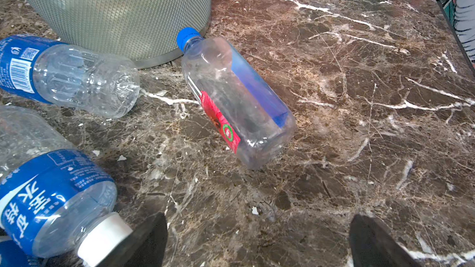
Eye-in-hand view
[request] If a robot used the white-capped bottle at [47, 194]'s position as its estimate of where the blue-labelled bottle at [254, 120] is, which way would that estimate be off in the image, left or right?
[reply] left
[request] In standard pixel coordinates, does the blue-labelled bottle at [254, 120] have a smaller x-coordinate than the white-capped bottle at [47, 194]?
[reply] no
